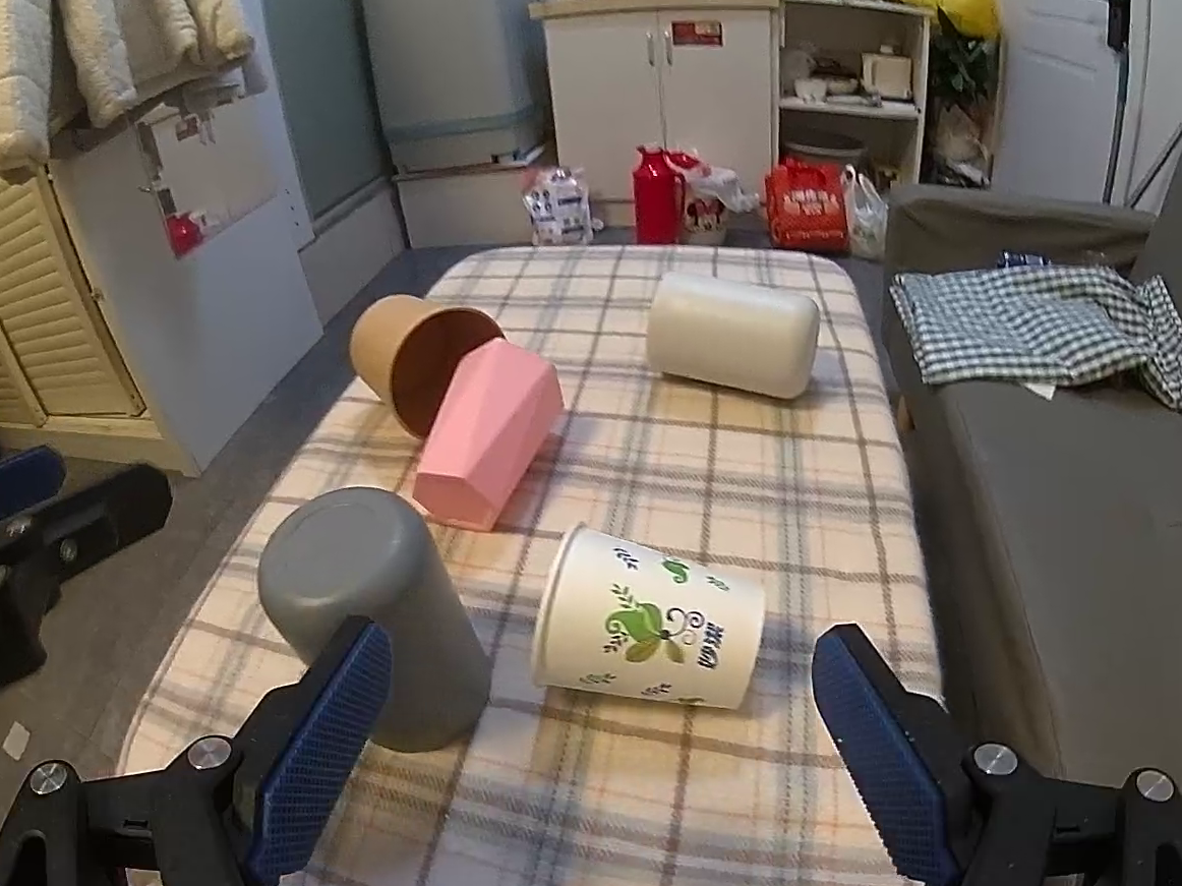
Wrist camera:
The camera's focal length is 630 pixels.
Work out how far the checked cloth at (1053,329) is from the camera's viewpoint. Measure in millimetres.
Approx. 741 millimetres
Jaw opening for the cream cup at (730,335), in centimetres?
Approx. 6.9 centimetres
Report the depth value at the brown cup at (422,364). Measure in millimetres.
Approx. 380 millimetres
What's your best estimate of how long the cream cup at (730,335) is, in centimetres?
Approx. 10.7 centimetres
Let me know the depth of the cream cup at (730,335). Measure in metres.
Approx. 0.376 metres
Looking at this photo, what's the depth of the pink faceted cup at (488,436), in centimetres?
Approx. 32.1 centimetres
